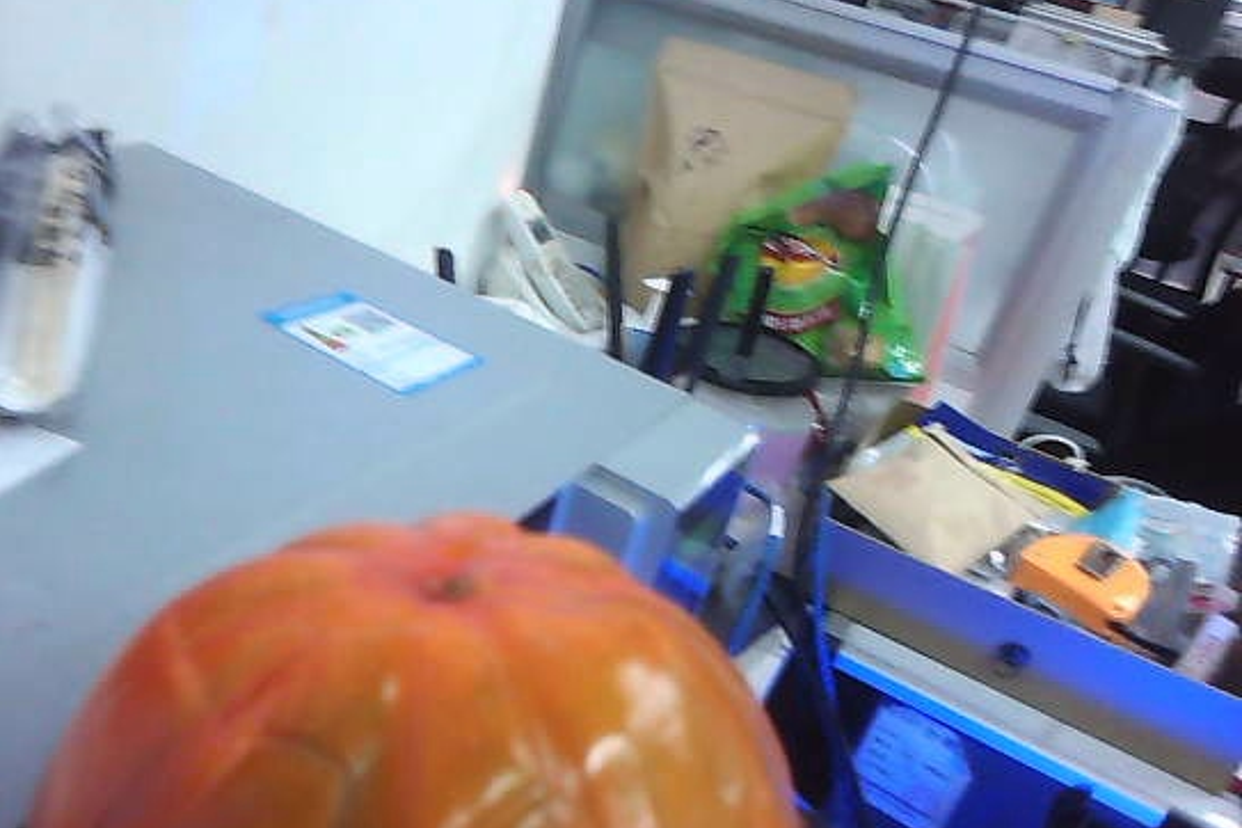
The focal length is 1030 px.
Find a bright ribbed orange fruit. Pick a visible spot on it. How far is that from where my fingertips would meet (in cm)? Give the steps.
Where the fingertips would meet: pixel (428, 825), depth ~ 9.5 cm
Bright ribbed orange fruit: pixel (447, 739), depth ~ 7.1 cm
Ahead = object depth - fingertip depth = 7.1 - 9.5 = -2.4 cm
Right of the fingertips ~ 0.4 cm
Down from the fingertips ~ -1.5 cm
Straight-line distance = sqrt(ahead**2 + right**2 + down**2) = sqrt((-2.4)**2 + 0.4**2 + (-1.5)**2) = 2.9 cm
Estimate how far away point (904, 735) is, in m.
0.725
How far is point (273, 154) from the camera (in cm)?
72.8
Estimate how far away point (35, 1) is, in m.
0.524
